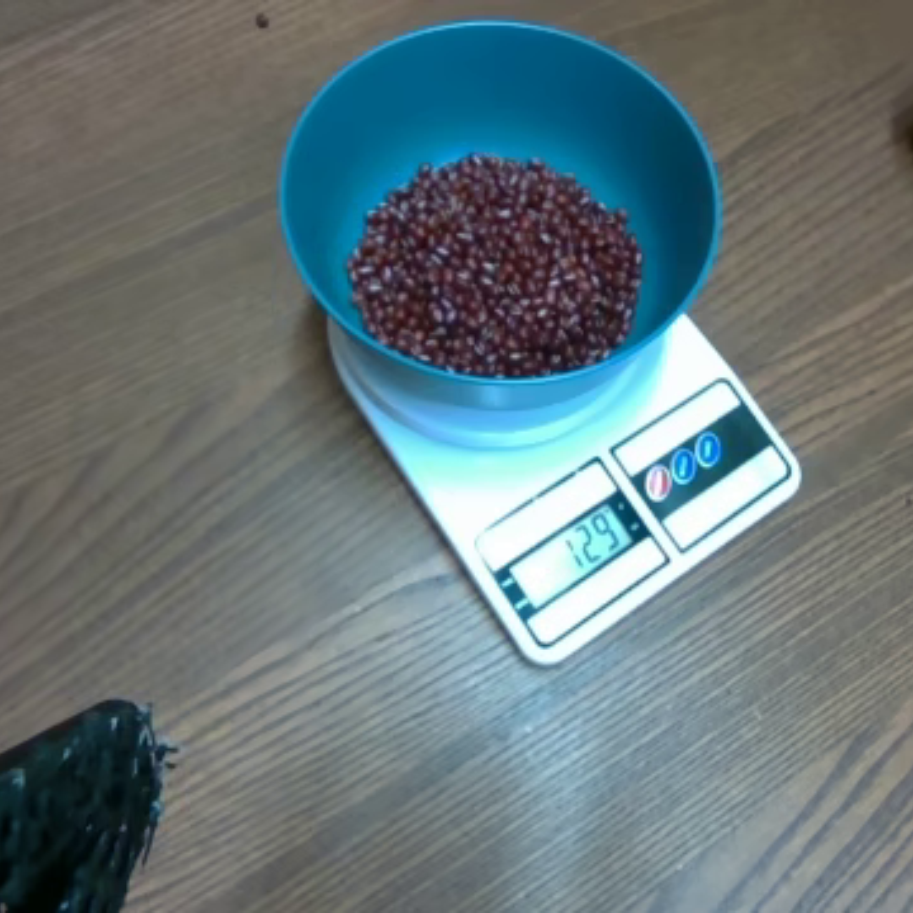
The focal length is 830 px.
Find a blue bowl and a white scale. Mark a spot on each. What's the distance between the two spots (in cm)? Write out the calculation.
Blue bowl: pixel (513, 90), depth ~ 36.0 cm
White scale: pixel (587, 493), depth ~ 35.6 cm
Offset in the image plane ~ 17.9 cm
Depth offset = 36.0 - 35.6 = 0.4 cm
Distance = sqrt(offset in the image plane**2 + depth offset**2) = sqrt(17.9**2 + 0.4**2) = 17.9 cm
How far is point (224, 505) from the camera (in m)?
0.360
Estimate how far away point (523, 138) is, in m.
0.377
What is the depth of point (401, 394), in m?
0.330
